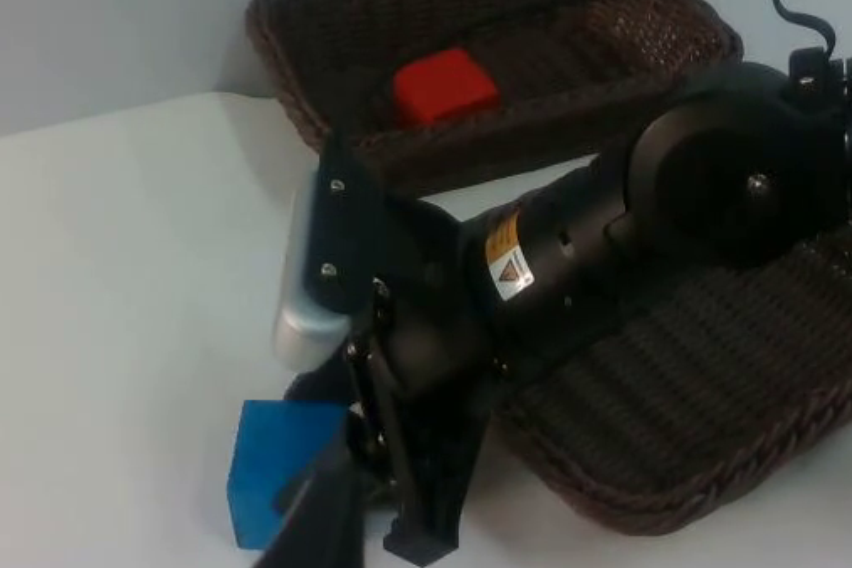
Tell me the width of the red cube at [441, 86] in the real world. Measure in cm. ~5.9 cm
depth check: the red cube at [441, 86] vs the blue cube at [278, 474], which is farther the red cube
